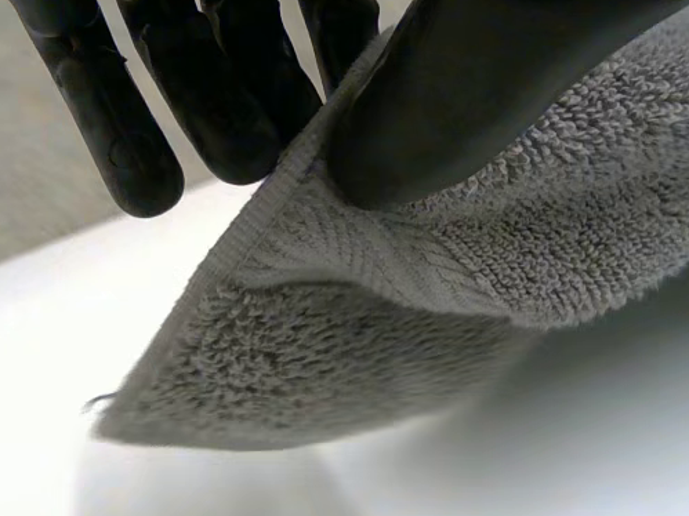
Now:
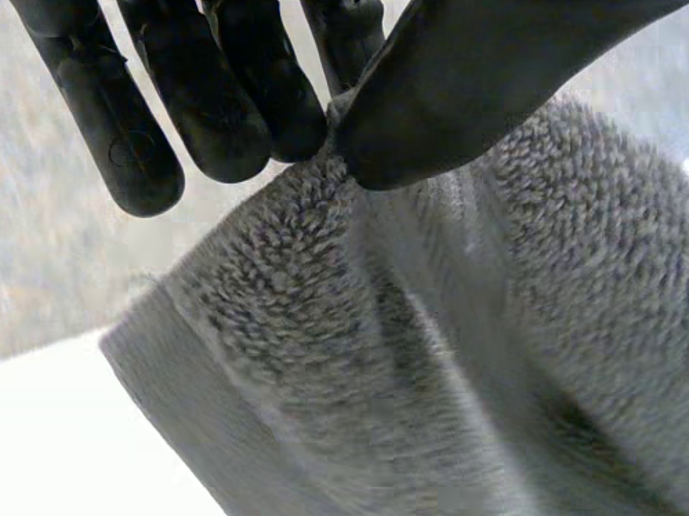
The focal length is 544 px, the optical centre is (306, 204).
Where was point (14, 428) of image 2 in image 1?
[106, 270]
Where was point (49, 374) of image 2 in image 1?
[123, 235]
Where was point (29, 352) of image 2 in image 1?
[104, 222]
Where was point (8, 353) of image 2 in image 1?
[87, 224]
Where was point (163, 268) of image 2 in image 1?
hidden
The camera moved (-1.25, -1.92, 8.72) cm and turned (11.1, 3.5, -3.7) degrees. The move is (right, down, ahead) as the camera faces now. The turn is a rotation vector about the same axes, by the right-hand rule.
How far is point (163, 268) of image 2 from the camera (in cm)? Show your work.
Same point in image 1: hidden, so can't triangulate
Depth by eye ≈ 60.0 cm
